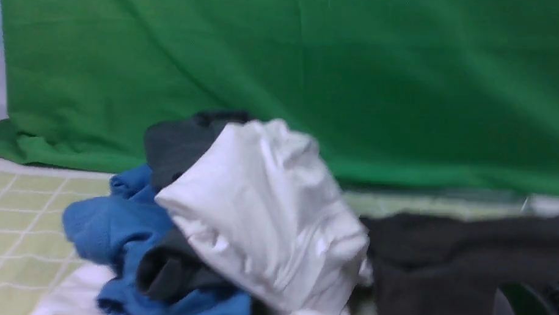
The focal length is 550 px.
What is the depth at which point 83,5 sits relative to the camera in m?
0.61

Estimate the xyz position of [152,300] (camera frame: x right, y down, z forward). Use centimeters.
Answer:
(-7.5, 8.5, 33.1)

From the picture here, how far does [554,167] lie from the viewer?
67.8 cm

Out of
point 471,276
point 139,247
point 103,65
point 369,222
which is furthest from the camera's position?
point 103,65

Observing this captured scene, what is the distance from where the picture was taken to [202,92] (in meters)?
0.64

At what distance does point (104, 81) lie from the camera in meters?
0.64

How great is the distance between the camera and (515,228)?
1.821ft

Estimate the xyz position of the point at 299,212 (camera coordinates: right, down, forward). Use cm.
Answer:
(1.5, 4.0, 39.7)

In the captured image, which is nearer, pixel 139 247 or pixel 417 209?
pixel 139 247

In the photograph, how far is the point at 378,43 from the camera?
2.044ft

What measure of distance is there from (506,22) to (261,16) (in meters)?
0.28

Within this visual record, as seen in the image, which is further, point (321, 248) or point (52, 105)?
point (52, 105)

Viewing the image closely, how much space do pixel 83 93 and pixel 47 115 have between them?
0.164ft

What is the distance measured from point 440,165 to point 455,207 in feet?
0.25

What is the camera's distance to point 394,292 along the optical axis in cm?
44.6

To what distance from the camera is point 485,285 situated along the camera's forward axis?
17.94 inches

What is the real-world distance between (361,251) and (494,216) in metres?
0.26

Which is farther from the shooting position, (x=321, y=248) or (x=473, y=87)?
(x=473, y=87)

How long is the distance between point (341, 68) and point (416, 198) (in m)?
0.17

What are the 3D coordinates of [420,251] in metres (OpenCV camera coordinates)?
(0.131, 0.088, 0.504)

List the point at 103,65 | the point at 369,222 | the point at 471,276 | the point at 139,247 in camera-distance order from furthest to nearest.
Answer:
the point at 103,65 → the point at 369,222 → the point at 471,276 → the point at 139,247

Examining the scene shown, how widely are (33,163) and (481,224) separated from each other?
482 mm

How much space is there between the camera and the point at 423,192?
650 mm
